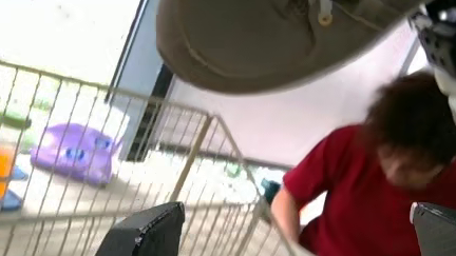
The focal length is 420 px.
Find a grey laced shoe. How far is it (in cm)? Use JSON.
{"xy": [265, 10], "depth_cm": 23.2}
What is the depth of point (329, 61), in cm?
24.1
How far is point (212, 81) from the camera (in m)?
0.231
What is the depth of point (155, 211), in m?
0.091
